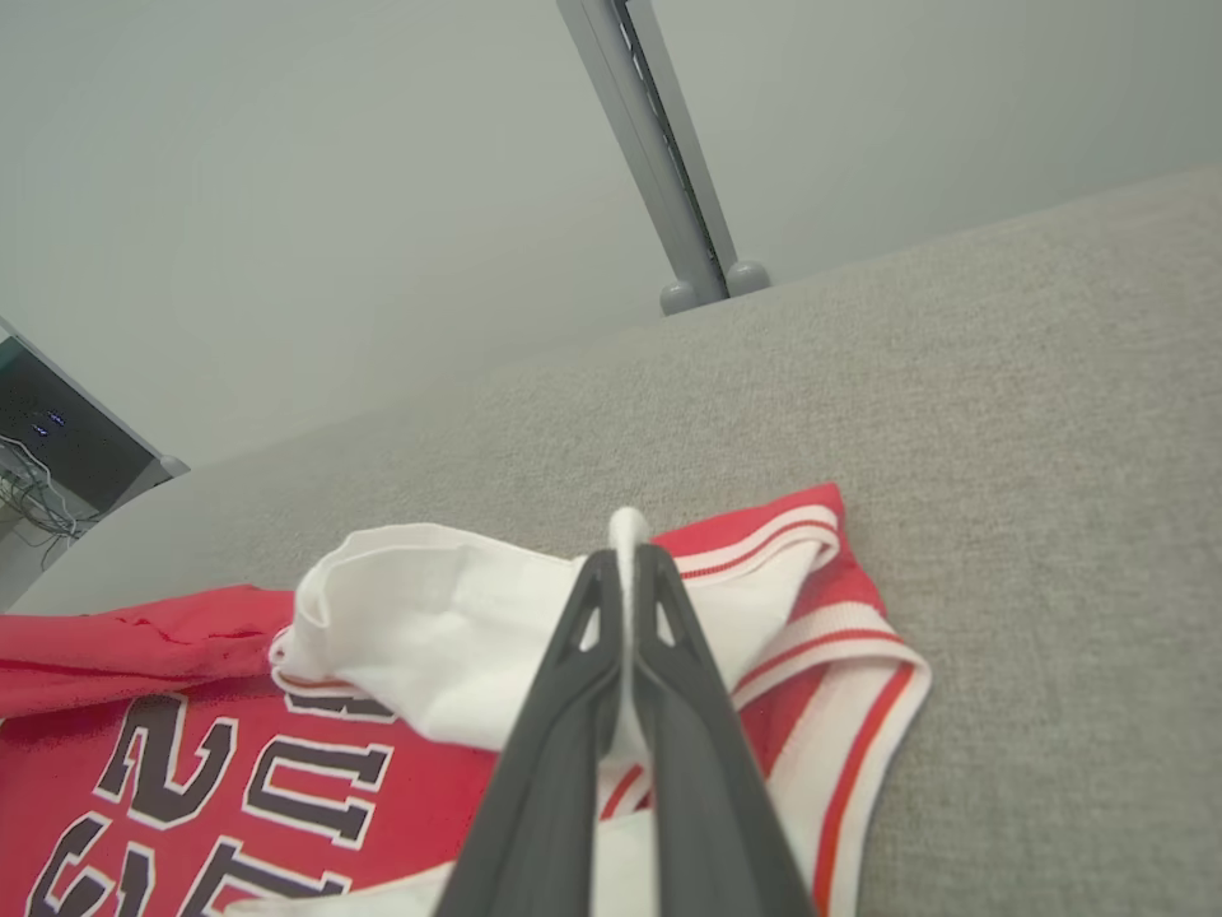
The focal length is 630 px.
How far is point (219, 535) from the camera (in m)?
0.378
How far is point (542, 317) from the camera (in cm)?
72.1
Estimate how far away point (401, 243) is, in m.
0.692
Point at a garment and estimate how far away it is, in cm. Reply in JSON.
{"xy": [175, 791], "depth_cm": 21.4}
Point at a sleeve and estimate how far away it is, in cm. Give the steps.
Pixel: (43, 664)
Edge pixels: (87, 616), (99, 702)
Size in the image = √((99 − 87)² + (702 − 616)²) = 87 px
Real size ≈ 3.4 cm
Distance = focal length × real size ÷ size in the image = 630 × 3.4 ÷ 87 = 24.6 cm
